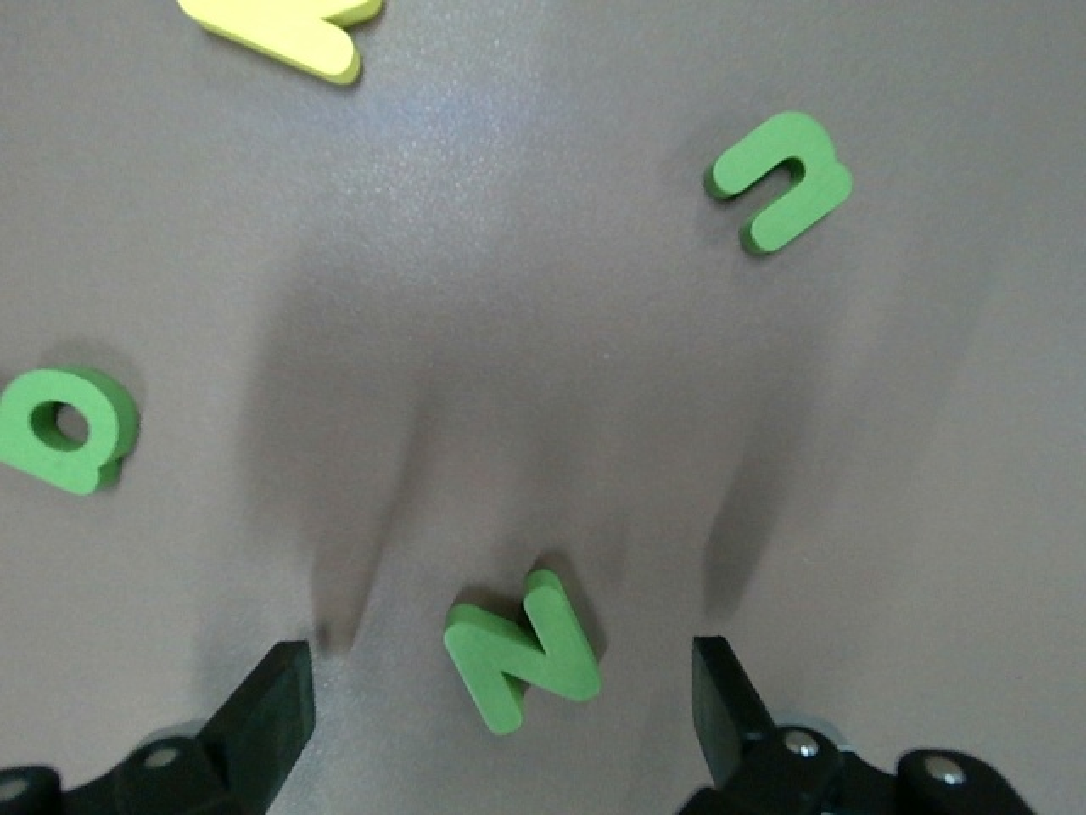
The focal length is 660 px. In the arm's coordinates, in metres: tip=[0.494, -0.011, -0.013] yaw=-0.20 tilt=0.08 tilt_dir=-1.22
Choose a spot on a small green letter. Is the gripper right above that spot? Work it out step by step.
Small green letter: at (36, 445)
Going straight down, the gripper lands at: (503, 649)
Offset right in the image ≈ -0.095 m
Offset up in the image ≈ 0.058 m
Image right, in the arm's axes = (cos(yaw), sin(yaw)) = (cos(-0.20), sin(-0.20)) = (0.980, -0.199)
Image up, in the arm's axes = (-sin(yaw), cos(yaw)) = (0.199, 0.980)
Move = offset right * image right + offset up * image up = -0.095 * (0.980, -0.199) + 0.058 * (0.199, 0.980) = (-0.082, 0.076) m
New position = tip + move = (0.494, -0.011) + (-0.082, 0.076) = (0.412, 0.065) m
Length of the move = sqrt((-0.082)^2 + 0.076^2) = 0.112 m
Lined up (within 0.02 m)? 0.112 >= 0.02, so no
